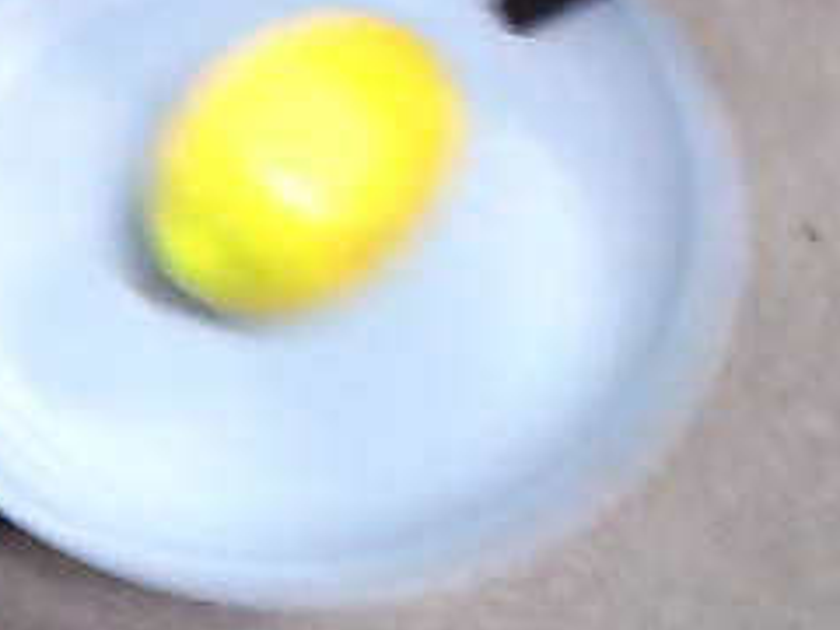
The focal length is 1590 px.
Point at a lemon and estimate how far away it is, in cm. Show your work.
Position in the image: (309, 148)
Endpoints: (178, 283), (421, 40)
Span in the image = sqrt((421 - 178)^2 + (283 - 40)^2) = 344 px
Real span: about 8.6 cm
Depth = focal length * real span / span in the image = 1590 * 8.6 / 344 = 39.8 cm
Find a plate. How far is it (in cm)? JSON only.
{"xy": [379, 446], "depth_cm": 43.1}
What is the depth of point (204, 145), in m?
0.387
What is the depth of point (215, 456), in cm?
42.6
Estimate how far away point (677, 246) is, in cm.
43.0
